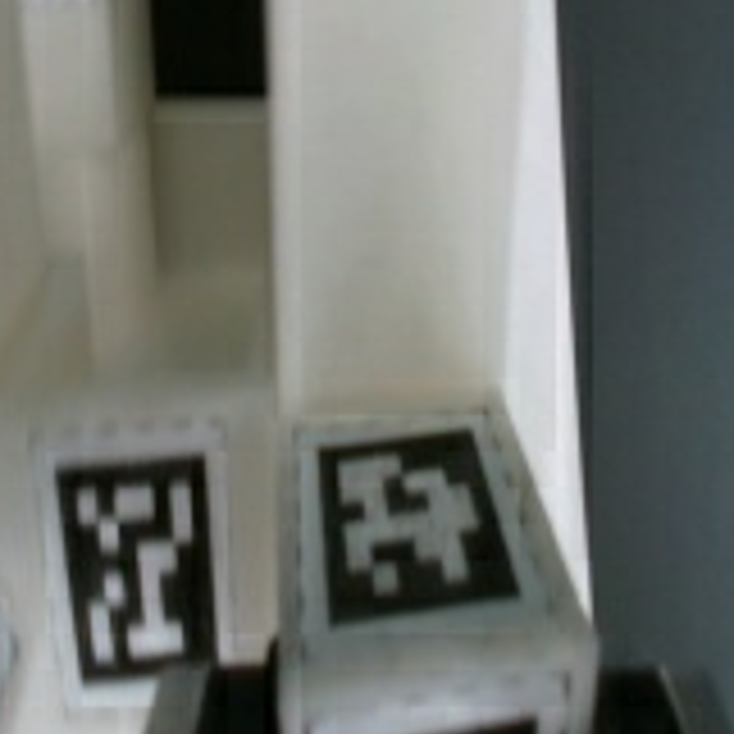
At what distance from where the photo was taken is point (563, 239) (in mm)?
169

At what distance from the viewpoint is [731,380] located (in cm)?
21.3

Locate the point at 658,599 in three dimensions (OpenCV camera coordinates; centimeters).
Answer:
(9.3, 4.2, 22.9)

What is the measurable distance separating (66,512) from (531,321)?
105 millimetres

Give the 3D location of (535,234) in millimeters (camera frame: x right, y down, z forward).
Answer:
(40, -18, 168)

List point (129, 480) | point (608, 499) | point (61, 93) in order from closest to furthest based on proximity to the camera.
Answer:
1. point (129, 480)
2. point (61, 93)
3. point (608, 499)

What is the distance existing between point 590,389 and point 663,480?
0.030m

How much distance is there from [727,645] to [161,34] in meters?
0.202

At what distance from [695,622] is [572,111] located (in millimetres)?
106

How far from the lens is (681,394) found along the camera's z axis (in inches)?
8.38

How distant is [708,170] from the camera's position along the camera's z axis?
0.198m

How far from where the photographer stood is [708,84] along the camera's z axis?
0.630 feet

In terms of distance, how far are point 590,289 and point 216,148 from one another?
106mm

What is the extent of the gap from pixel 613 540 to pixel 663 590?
0.068ft

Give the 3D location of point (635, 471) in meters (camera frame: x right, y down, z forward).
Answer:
(0.082, 0.018, 0.218)

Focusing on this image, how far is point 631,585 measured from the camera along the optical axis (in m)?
0.227

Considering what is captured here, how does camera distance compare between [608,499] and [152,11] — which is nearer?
[152,11]

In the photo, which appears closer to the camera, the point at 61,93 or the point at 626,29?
the point at 61,93

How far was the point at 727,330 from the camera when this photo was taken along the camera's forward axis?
0.686ft

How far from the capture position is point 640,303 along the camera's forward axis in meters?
0.206

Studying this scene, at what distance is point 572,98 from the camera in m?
0.191

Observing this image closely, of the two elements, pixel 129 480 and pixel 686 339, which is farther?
pixel 686 339

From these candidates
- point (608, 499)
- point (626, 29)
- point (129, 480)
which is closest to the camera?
point (129, 480)
